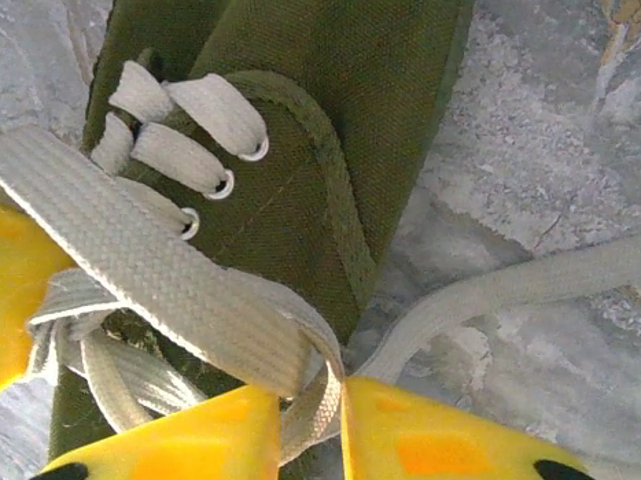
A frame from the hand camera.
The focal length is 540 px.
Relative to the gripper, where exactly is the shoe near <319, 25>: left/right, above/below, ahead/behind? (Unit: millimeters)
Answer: right 2, then up 57, then forward 57
